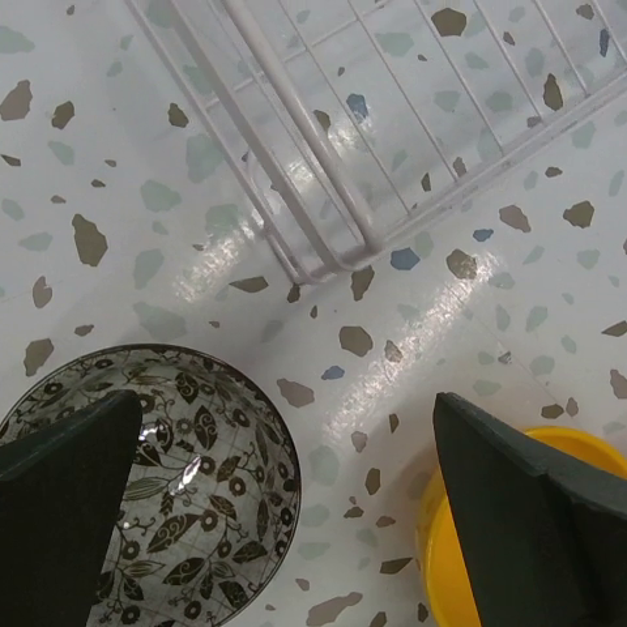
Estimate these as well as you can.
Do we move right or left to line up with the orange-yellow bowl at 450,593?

right

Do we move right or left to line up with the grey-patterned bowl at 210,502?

left

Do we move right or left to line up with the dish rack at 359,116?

right

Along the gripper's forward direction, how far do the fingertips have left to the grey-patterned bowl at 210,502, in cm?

1.4

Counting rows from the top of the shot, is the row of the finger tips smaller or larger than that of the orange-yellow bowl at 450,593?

smaller

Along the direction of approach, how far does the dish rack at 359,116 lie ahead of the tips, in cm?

17.2

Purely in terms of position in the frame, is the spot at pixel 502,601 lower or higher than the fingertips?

lower

